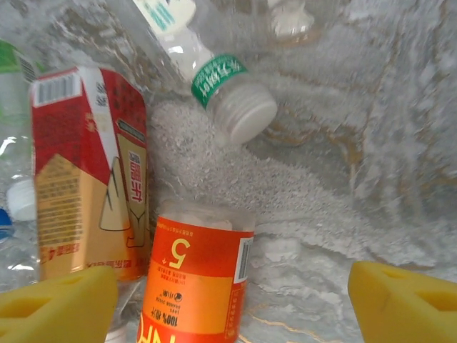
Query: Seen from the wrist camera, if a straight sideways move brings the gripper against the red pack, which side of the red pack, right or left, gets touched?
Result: Right.
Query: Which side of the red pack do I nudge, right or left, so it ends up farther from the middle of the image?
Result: Right.
